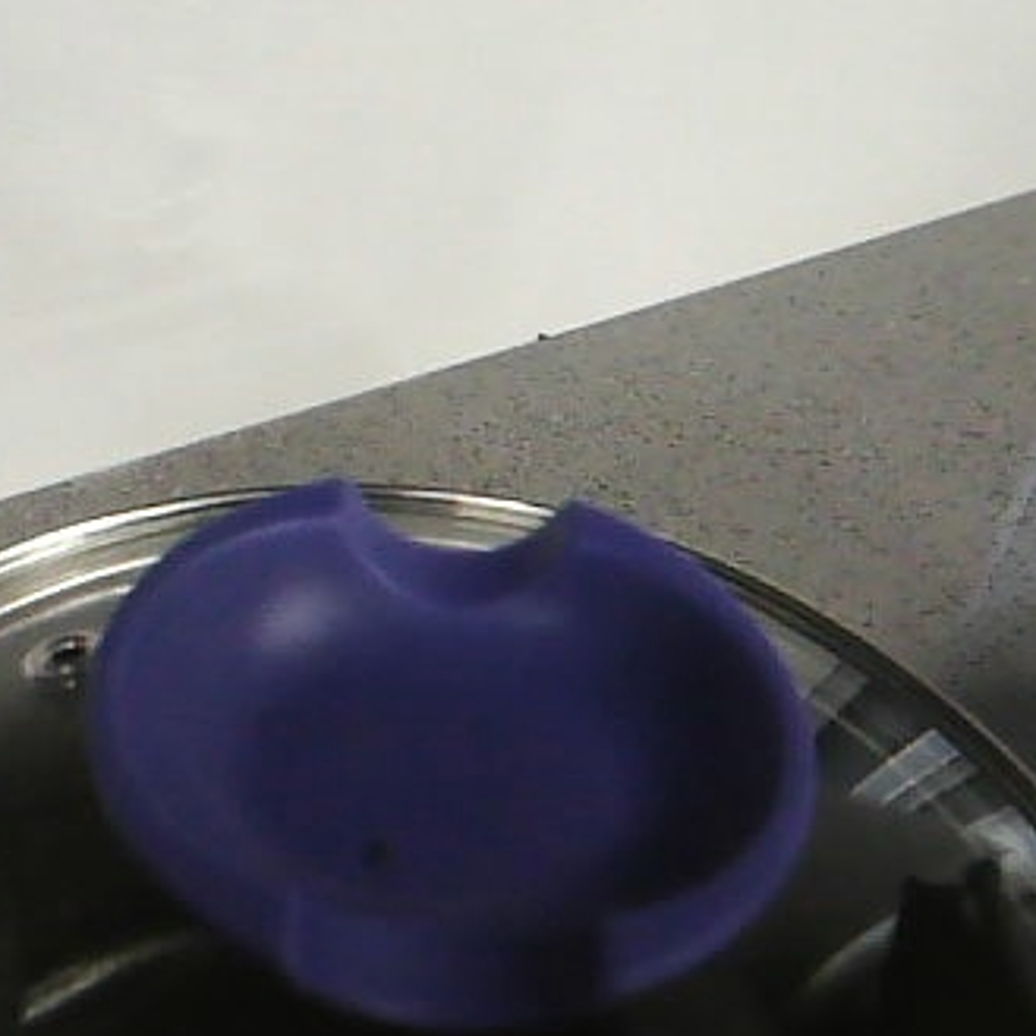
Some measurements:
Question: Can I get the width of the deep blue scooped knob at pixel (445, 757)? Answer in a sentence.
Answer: The breadth of the deep blue scooped knob at pixel (445, 757) is about 5.9 centimetres.

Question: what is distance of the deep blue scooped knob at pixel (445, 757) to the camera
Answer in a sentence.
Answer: Looking through the camera, the deep blue scooped knob at pixel (445, 757) is about 13.6 centimetres away.

